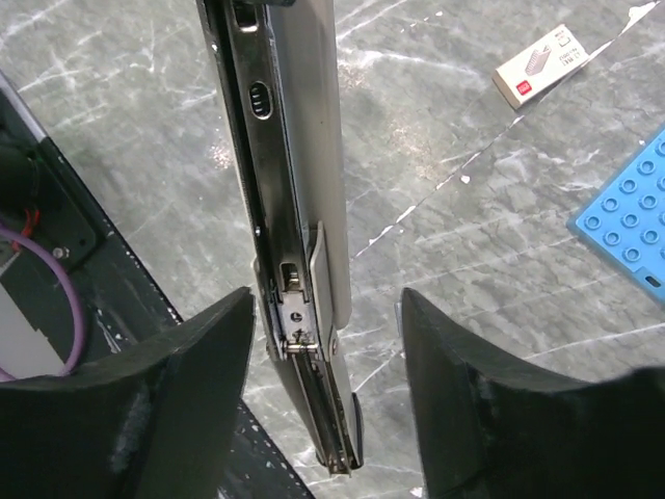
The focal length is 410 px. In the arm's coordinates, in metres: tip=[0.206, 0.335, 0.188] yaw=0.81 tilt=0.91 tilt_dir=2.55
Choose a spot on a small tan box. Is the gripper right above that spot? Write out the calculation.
Small tan box: pixel (557, 54)
Spot straight below the gripper: (325, 297)
Error right in the image ≈ 0.123 m
Error up in the image ≈ 0.153 m
Image right, in the arm's axes = (cos(yaw), sin(yaw)) = (cos(0.81), sin(0.81)) = (0.689, 0.724)
Image up, in the arm's axes = (-sin(yaw), cos(yaw)) = (-0.724, 0.689)
Move = error right × image right + error up × image up = 0.123 × (0.689, 0.724) + 0.153 × (-0.724, 0.689) = (-0.026, 0.194) m
Target = tip + move = (0.206, 0.335) + (-0.026, 0.194) = (0.180, 0.529) m
Distance to move = √((-0.026)² + 0.194²) = 0.196 m
Lined up (within 0.02 m)? 0.196 ≥ 0.02, so no
